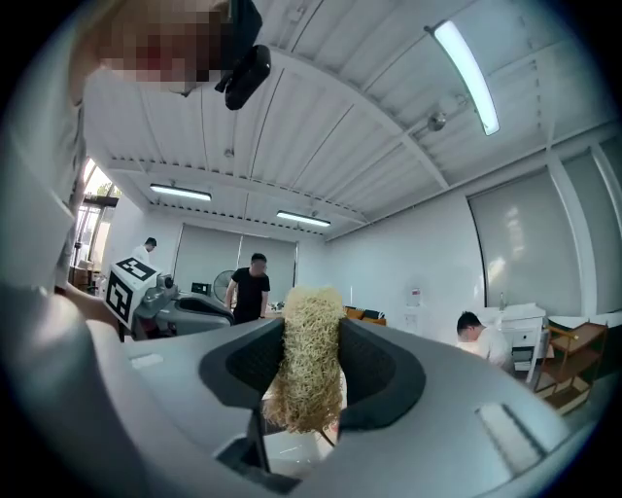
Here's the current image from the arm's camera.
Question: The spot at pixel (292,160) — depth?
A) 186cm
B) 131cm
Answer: A)

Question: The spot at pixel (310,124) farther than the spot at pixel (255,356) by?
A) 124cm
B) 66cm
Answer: A)

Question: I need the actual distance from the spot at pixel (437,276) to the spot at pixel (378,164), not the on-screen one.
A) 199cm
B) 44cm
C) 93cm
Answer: A)

